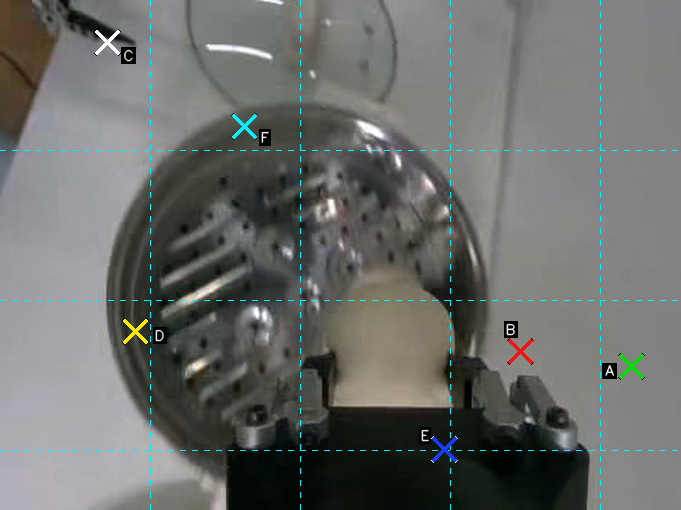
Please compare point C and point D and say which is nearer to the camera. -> point D
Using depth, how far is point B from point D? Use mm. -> about 451 millimeters
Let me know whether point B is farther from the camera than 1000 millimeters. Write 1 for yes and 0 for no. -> 0
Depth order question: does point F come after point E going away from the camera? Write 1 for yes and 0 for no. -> 1
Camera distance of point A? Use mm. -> about 410 millimeters
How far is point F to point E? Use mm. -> about 287 millimeters
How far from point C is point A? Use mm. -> about 664 millimeters
